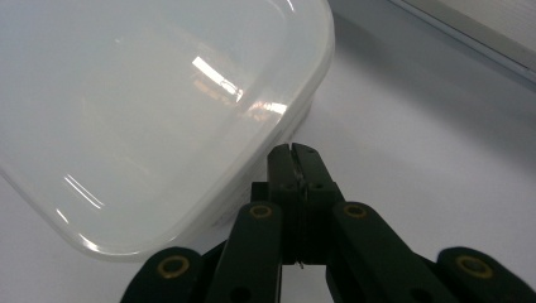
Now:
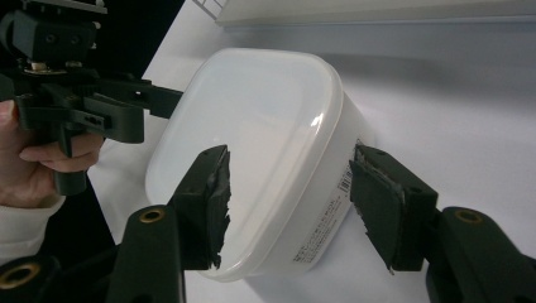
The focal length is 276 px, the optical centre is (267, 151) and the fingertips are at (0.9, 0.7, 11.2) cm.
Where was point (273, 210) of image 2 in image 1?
[214, 185]
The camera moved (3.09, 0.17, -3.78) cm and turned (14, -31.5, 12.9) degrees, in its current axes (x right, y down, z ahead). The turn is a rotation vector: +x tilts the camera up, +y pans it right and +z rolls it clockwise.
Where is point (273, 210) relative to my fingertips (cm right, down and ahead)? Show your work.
Same point in image 1: (214, 185)
Lens distortion: small
With the camera's turn undone = (214, 185) rotated by (-14, 31.5, -12.9) degrees = (391, 256)
Parallax in x = 391 − 273 = 118 px
Pixels from centre = 391 − 267 = 124 px
Depth = (focal length × move right − pixels from centre × move ahead) / parallax = (276 × 3.09 − 124 × (-3.78)) / 118 = (852.84 − (-468.72)) / 118 = 1321.56 / 118 = 11.2 cm
Right of the camera = (x − centre x) × depth / focal length = (273 − 267) × 11.2 / 276 = 0.2 cm
Down from the camera = (y − centre y) × depth / focal length = (210 − 151) × 11.2 / 276 = 2.4 cm
From the fingertips = (right, down, depth) − fingertips = (0.2, 2.4, 11.2) − (0.9, 0.7, 11.2) = (-0.7, 1.7, 0.0) cm
Between the fingers? maybe
